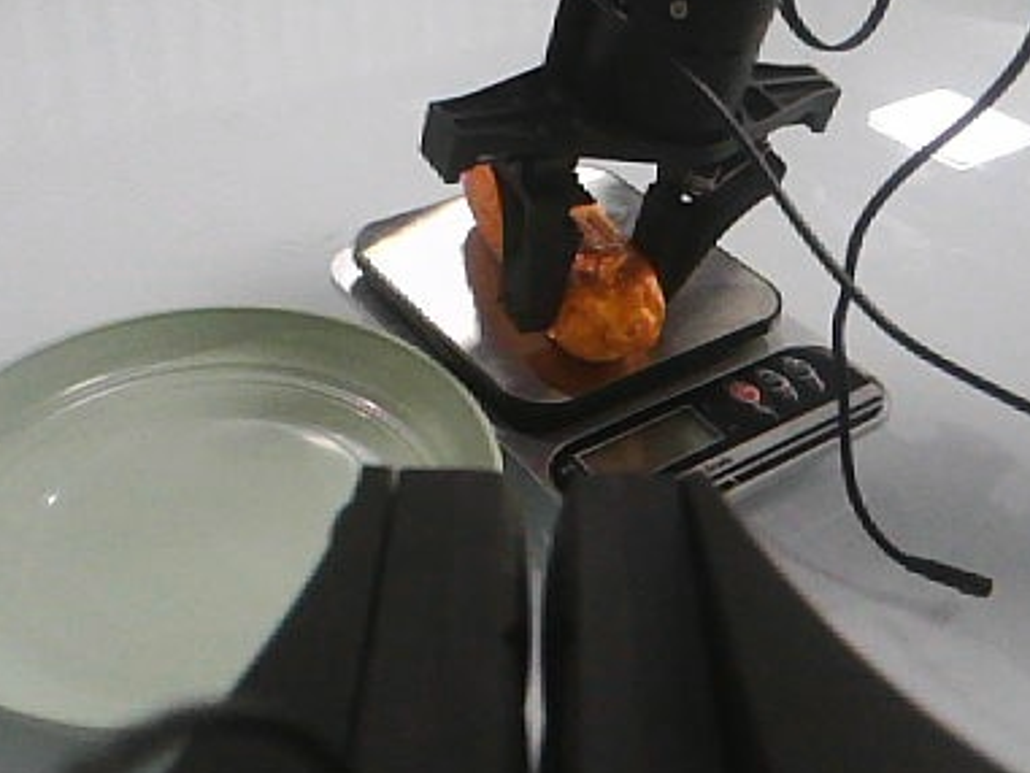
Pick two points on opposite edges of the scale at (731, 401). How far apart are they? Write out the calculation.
True size ≈ 20.2 cm
Edges: (376, 317), (879, 417)
Size in pixels = √((879 − 376)² + (417 − 317)²) = 513 px
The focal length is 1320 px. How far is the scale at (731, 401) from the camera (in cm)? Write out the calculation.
Depth = focal length × true size ÷ size in pixels = 1320 × 20.2 ÷ 513 = 52.0 cm
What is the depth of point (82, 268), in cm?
59.0
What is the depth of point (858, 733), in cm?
7.3
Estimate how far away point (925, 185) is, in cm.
70.4
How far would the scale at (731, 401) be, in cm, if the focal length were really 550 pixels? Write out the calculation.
Depth = focal length × true size ÷ size in pixels = 550 × 20.2 ÷ 513 = 21.7 cm
